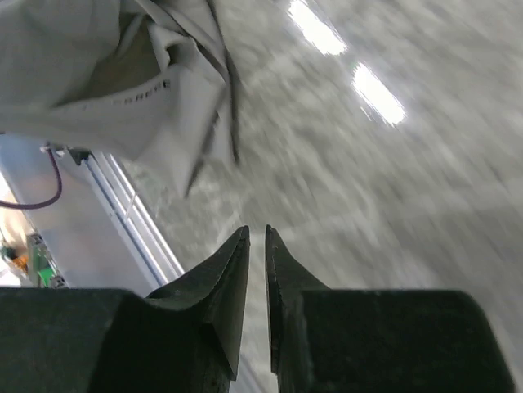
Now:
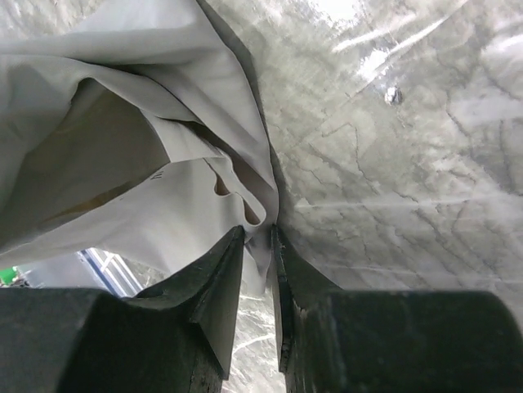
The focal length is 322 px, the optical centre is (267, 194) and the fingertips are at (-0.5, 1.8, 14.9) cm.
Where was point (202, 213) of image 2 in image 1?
[186, 123]
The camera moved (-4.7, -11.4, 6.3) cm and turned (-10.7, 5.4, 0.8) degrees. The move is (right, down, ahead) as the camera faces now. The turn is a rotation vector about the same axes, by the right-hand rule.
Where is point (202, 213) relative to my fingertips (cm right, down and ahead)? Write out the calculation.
Same point in image 1: (186, 123)
Lens distortion: small
Corrected for the turn = (186, 123) rotated by (10.7, -5.4, -0.8) degrees = (145, 55)
Disparity in y = 55 - 213 = -158 px
Pixels from centre = 55 - 194 = -139 px
Depth = (focal length * move down - pixels from centre * move ahead) / disparity = (322 * (-11.4) - (-139) * 6.3) / (-158) = (-3670.8 - (-875.7)) / (-158) = -2795.1 / (-158) = 17.7 cm
Right of the camera = (x - centre x) * depth / focal length = (202 - 267) * 17.7 / 322 = -3.6 cm
Down from the camera = (y - centre y) * depth / focal length = (213 - 194) * 17.7 / 322 = 1.0 cm
Offset = (right, down, depth) - fingertips = (-3.6, 1.0, 17.7) - (-0.5, 1.8, 14.9) = (-3.1, -0.8, 2.8) cm
Between the fingers? no
